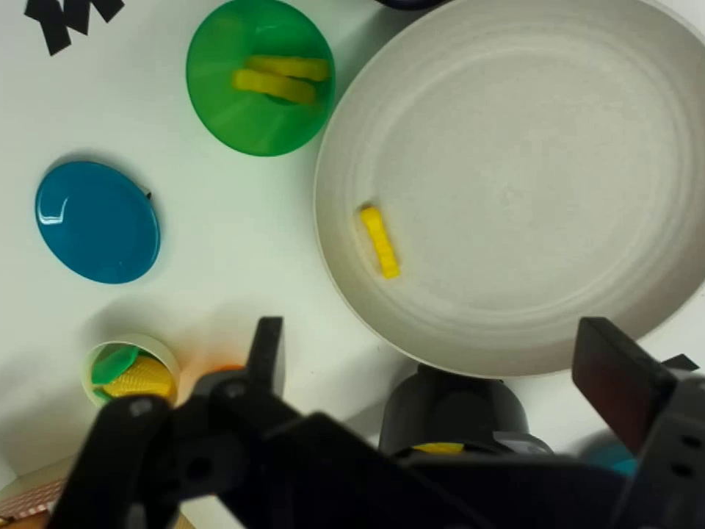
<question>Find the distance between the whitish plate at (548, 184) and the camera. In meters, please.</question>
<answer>0.346 m</answer>
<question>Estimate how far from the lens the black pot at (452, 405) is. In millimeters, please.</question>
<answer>373 mm</answer>
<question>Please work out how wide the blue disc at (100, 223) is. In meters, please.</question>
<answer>0.099 m</answer>
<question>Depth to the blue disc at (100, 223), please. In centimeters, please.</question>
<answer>40.0 cm</answer>
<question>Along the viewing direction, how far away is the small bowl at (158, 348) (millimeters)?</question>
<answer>423 mm</answer>
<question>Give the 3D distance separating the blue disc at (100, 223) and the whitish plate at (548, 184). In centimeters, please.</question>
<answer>31.5 cm</answer>
